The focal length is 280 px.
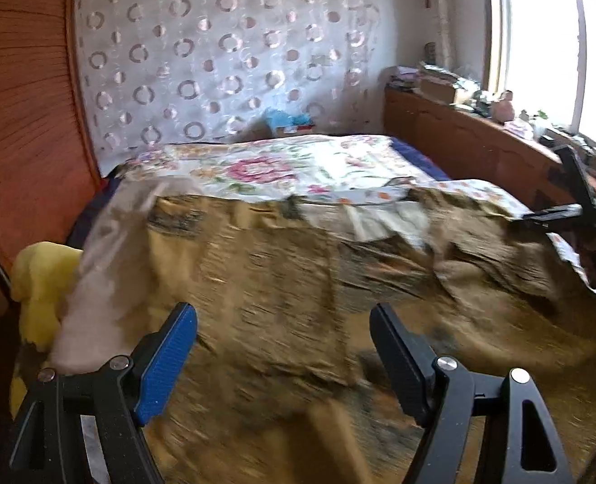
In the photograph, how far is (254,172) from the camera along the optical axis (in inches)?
41.67

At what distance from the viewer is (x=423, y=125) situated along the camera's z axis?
67.85 inches

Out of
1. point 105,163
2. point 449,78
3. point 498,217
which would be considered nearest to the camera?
point 498,217

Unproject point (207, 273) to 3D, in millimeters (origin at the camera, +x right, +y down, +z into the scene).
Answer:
(-74, 27, 223)

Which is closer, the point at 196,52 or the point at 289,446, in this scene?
the point at 289,446

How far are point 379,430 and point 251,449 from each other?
79 millimetres

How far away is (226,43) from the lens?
1.478m

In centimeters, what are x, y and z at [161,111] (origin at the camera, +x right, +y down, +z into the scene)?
(-92.1, -88.7, 160.0)

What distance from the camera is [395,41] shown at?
1.742 metres

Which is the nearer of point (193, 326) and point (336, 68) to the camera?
point (193, 326)

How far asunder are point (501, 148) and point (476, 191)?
1.172 metres

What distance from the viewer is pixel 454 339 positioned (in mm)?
182

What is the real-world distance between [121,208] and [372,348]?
30.6 centimetres

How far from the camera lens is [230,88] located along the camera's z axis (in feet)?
5.516

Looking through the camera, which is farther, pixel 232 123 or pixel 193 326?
pixel 232 123

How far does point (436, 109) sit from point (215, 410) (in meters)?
1.987

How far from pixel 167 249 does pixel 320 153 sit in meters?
1.098

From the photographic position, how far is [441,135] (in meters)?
1.589

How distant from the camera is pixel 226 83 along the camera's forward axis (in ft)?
5.415

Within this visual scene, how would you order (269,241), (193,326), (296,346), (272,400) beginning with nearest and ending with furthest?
(193,326), (272,400), (296,346), (269,241)

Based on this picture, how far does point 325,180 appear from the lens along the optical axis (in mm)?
1009

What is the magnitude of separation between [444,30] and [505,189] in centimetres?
130.6

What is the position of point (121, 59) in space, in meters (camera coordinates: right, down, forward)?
(-1.145, -1.204, 1.281)
